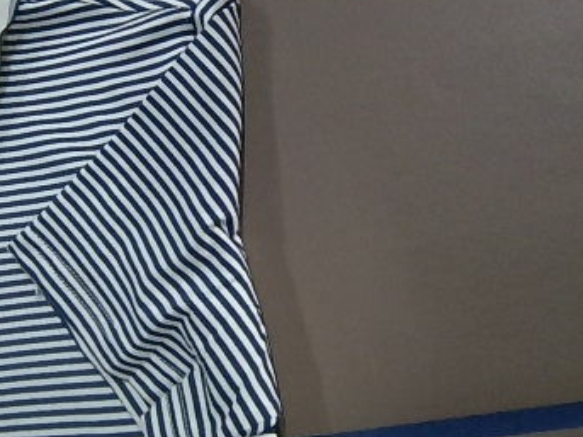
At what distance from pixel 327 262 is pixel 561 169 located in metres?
0.11

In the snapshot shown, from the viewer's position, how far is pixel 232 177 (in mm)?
373

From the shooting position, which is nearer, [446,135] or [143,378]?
[446,135]

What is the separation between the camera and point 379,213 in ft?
1.18

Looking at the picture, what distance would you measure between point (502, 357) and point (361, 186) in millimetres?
97

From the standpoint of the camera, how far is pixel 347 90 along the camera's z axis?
371 millimetres

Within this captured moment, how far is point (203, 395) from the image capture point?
1.199 ft

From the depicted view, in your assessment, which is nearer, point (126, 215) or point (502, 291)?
point (502, 291)

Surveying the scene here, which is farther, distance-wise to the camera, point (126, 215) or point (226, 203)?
point (126, 215)

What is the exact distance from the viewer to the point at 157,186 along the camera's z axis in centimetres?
39.1

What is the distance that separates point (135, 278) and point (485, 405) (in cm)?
17.2

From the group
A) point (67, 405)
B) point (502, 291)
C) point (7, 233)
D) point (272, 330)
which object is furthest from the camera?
point (7, 233)

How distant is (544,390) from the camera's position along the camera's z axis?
326 millimetres

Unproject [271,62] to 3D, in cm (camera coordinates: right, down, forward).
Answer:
(-1.0, -7.8, 38.8)

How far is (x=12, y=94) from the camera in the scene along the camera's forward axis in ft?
1.41

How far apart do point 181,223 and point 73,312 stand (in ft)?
0.26

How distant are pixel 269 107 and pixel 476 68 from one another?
0.10 m

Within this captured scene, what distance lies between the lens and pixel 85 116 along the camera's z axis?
415 mm

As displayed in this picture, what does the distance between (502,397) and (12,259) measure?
256 mm

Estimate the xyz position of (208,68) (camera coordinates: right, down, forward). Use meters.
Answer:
(-0.041, -0.074, 0.386)

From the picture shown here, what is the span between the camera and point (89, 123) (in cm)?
41.4

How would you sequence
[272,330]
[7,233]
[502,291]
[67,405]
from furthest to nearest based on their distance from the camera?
[7,233]
[67,405]
[272,330]
[502,291]

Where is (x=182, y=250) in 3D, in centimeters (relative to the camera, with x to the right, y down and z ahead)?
(-5.2, 1.5, 37.1)
